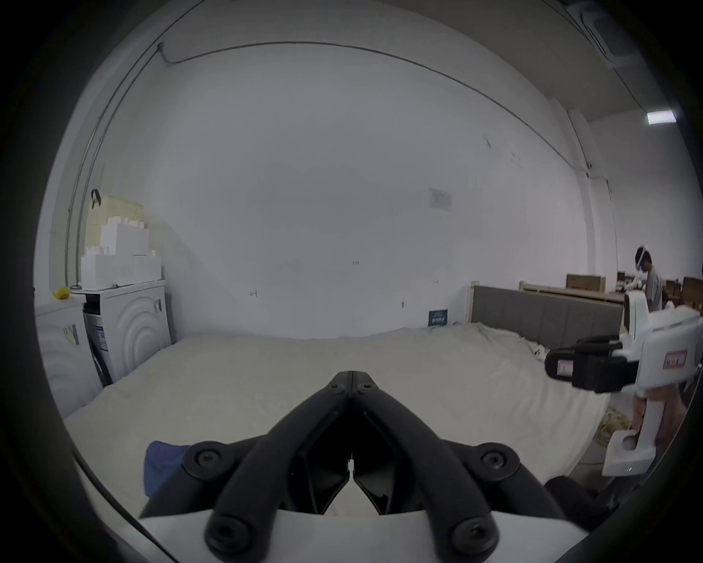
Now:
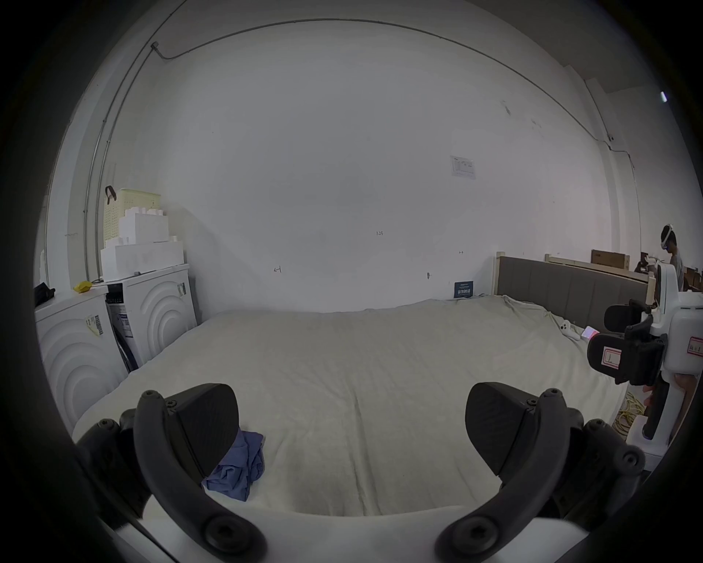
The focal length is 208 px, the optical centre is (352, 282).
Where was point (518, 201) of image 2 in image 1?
[493, 231]
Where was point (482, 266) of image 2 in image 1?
[456, 295]
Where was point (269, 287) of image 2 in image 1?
[244, 311]
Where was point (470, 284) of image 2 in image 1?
[444, 312]
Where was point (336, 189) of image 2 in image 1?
[315, 217]
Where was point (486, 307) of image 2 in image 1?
[459, 336]
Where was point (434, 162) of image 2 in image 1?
[412, 194]
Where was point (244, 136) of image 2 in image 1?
[230, 156]
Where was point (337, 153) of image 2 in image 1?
[318, 180]
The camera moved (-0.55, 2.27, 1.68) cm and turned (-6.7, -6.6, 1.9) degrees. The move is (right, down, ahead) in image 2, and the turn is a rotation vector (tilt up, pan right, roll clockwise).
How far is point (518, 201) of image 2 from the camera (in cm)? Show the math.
Same point in image 1: (493, 231)
Lens distortion: too large to triangulate
Depth ~ 135.1 cm
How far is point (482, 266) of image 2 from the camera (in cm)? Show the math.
Same point in image 1: (456, 295)
Lens distortion: too large to triangulate
Depth ~ 140.3 cm
